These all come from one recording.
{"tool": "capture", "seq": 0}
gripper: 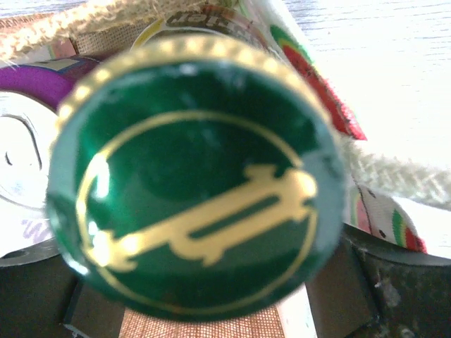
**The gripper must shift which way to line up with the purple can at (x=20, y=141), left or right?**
Left.

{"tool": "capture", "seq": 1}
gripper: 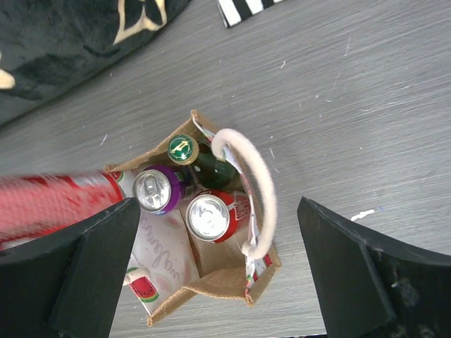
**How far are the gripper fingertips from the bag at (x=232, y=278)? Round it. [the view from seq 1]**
~8 in.

